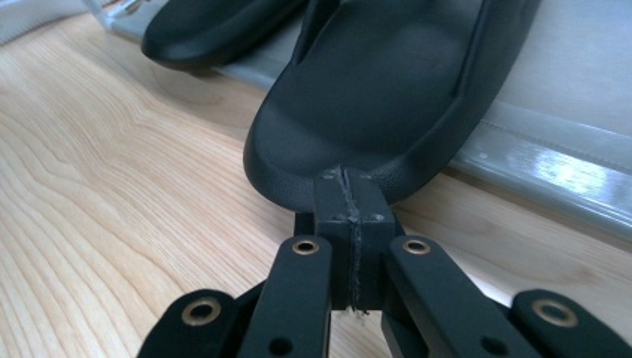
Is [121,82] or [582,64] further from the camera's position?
[121,82]

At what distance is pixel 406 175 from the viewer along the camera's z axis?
0.099 meters

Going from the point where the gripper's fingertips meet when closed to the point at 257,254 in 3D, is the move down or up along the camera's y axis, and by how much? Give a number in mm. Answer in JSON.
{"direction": "down", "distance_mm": 28}

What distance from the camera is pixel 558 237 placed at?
0.123 metres

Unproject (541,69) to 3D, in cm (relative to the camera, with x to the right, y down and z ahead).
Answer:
(11.5, -5.5, 16.3)

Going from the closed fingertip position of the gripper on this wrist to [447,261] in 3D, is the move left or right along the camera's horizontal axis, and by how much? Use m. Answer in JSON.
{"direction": "right", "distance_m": 0.019}

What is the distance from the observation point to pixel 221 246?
15.7cm

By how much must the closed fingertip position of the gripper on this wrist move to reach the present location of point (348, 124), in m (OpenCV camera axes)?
(0.004, -0.027, 0.013)

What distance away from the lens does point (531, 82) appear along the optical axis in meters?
0.160

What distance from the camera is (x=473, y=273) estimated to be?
124 millimetres

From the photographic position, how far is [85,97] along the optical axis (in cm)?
26.3

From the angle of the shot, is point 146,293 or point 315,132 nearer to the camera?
point 315,132

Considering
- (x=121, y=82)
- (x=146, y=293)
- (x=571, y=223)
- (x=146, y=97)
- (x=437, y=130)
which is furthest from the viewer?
(x=121, y=82)

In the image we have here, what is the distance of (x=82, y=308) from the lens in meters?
0.156

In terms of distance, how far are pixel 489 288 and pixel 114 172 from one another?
21.6cm

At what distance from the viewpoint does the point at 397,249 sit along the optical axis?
0.235 ft

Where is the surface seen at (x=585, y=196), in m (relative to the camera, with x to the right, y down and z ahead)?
(0.104, 0.007, 0.123)

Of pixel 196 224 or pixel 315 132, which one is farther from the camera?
pixel 196 224

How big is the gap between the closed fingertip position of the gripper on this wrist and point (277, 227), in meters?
0.053

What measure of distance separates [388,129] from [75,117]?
0.839 ft

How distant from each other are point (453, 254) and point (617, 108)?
100mm

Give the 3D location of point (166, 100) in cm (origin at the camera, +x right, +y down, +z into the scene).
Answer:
(-10.8, -5.6, 23.4)

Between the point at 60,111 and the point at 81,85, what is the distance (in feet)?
0.096

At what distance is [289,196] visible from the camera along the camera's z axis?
102 mm

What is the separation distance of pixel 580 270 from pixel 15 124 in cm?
38.4

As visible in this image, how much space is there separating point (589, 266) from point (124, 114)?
0.281 m

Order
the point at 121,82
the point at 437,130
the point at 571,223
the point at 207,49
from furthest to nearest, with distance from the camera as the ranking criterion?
the point at 121,82 > the point at 207,49 > the point at 571,223 > the point at 437,130
